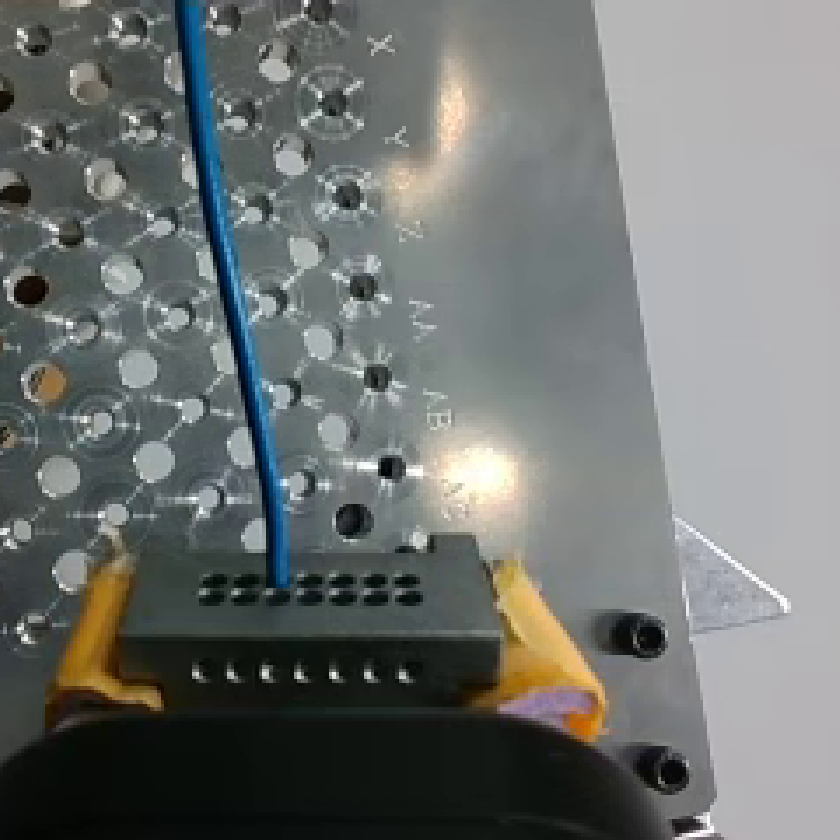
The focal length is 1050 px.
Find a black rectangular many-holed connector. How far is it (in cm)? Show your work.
Pixel: (379, 635)
Edge pixels: (122, 639), (496, 617)
Size in the image = √((496 - 122)² + (639 - 617)²) = 375 px
True size ≈ 4.0 cm
Depth = focal length × true size / size in the image = 1050 × 4.0 / 375 = 11.2 cm
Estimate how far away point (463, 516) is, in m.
0.230
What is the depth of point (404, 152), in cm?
22.9
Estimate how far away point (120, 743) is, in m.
0.082
